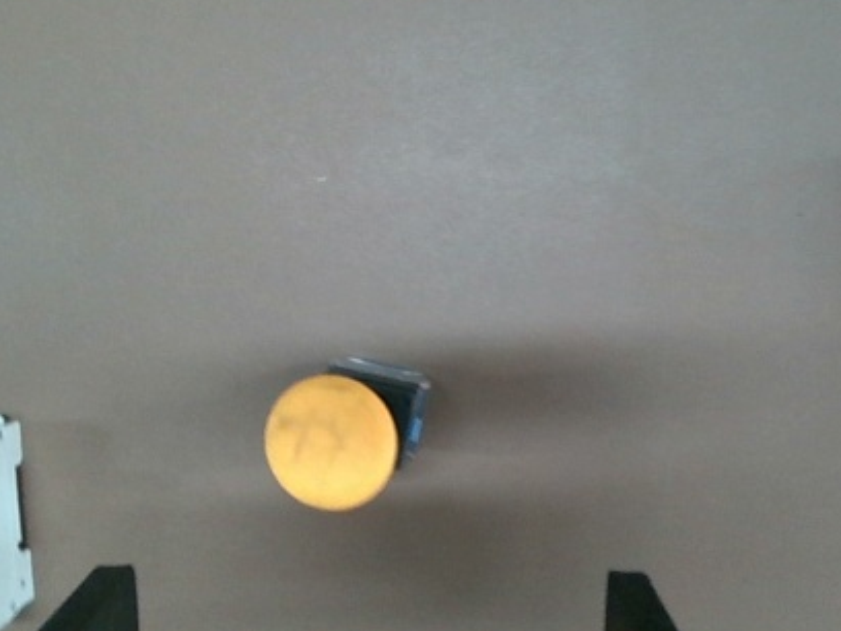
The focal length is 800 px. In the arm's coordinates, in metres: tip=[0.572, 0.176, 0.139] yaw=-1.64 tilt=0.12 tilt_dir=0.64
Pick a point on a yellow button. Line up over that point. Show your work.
Yellow button: pixel (332, 442)
Spot straight below the gripper: (429, 447)
Gap right in the image ≈ -0.022 m
Gap up in the image ≈ 0.019 m
Image right, in the arm's axes = (cos(yaw), sin(yaw)) = (cos(-1.64), sin(-1.64)) = (-0.069, -0.998)
Image up, in the arm's axes = (-sin(yaw), cos(yaw)) = (0.998, -0.069)
Move = gap right × image right + gap up × image up = -0.022 × (-0.069, -0.998) + 0.019 × (0.998, -0.069) = (0.020, 0.021) m
Goal = tip + move = (0.572, 0.176) + (0.020, 0.021) = (0.592, 0.197) m
Distance to move = √(0.020² + 0.021²) = 0.029 m
Already lined up (within 0.02 m)? 0.029 ≥ 0.02, so no
